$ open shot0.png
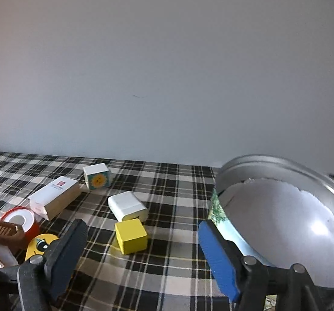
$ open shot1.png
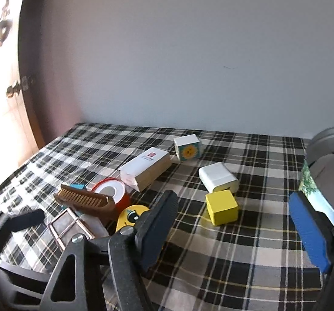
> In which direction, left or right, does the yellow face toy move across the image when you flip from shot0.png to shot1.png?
right
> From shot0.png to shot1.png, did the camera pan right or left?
left
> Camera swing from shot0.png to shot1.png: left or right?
left
